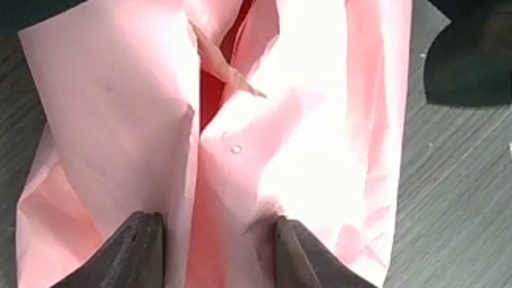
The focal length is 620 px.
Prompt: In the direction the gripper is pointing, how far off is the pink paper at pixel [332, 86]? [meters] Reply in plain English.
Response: In the pointing direction, the distance still to close between the jaws and the pink paper at pixel [332, 86] is 0.023 meters.

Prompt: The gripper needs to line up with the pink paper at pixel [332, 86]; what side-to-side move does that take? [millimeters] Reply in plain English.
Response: The TCP must translate sideways to align with the pink paper at pixel [332, 86], by 27 millimeters right.

